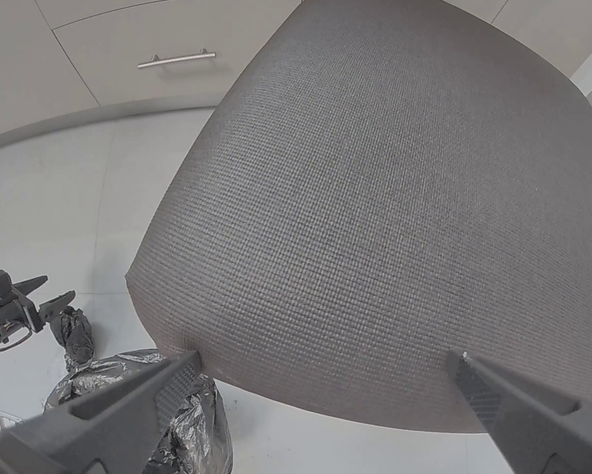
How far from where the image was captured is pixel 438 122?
0.123 metres

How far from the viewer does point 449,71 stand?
14.2 centimetres

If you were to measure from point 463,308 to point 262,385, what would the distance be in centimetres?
8.5

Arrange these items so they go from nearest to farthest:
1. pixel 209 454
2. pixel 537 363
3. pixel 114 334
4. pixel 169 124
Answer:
pixel 537 363, pixel 209 454, pixel 114 334, pixel 169 124

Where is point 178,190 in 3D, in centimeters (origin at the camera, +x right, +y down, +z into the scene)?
(-5.3, -2.0, 11.2)

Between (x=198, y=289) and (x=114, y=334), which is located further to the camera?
(x=114, y=334)

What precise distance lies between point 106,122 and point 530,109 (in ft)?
2.879

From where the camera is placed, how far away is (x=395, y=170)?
0.362 feet

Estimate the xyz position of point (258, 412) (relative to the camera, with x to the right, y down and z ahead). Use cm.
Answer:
(-8.1, 34.8, 46.7)

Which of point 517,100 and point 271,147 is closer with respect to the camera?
point 271,147

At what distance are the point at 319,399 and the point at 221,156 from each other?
108mm

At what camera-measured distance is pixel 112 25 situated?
316 mm

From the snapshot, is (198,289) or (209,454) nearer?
(198,289)

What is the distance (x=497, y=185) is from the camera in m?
0.113

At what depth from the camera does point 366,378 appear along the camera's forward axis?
0.285 feet

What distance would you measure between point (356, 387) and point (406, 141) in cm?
11.1

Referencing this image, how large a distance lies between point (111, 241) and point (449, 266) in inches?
25.50

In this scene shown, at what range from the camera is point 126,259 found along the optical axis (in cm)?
52.4

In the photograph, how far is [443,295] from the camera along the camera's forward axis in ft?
0.308

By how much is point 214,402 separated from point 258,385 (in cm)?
24.8

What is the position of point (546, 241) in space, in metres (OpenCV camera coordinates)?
(0.135, 0.004, 0.105)

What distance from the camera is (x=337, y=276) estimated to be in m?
0.095

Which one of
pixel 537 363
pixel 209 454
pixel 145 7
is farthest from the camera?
pixel 145 7
